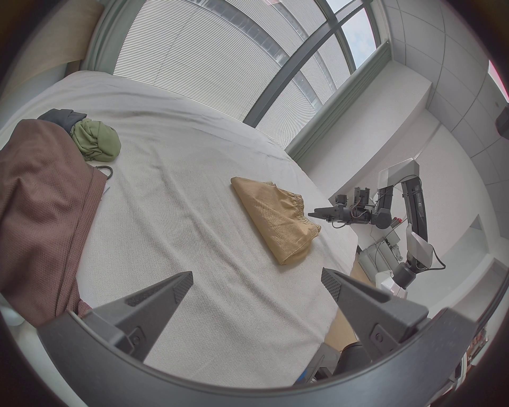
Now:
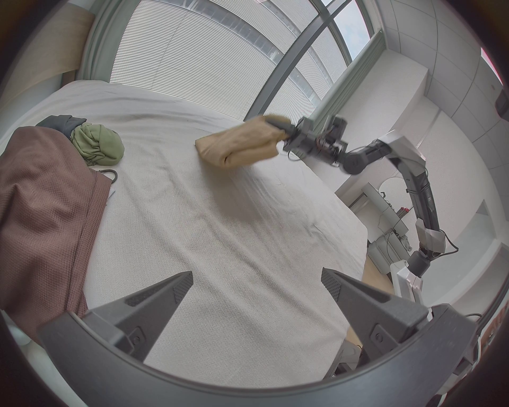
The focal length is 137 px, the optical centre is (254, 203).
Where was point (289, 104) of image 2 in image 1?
[290, 107]
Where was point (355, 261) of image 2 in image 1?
[340, 268]
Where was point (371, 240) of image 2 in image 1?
[363, 248]
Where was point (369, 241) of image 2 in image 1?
[360, 248]
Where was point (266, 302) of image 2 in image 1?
[243, 301]
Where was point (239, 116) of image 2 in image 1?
[239, 116]
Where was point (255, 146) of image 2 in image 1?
moved
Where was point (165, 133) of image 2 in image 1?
[162, 132]
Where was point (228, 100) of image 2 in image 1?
[229, 100]
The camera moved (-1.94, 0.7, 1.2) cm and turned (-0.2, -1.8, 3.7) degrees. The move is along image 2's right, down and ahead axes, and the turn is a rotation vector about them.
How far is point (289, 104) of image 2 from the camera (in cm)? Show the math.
Match in image 1: (290, 107)
Lens distortion: too large to triangulate
Depth by eye ≈ 137.1 cm
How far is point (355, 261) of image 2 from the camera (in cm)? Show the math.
Match in image 1: (340, 268)
Lens distortion: too large to triangulate
Depth by eye ≈ 42.6 cm
